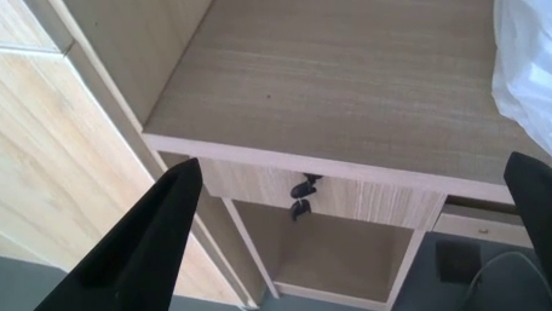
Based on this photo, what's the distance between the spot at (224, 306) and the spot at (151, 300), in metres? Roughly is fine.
0.98 m

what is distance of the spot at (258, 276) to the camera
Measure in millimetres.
928 mm

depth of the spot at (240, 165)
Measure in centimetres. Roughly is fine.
45 cm

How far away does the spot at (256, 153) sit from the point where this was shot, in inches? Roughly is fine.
16 in

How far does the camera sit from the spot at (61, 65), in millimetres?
343 mm

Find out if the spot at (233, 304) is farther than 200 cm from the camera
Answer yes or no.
No

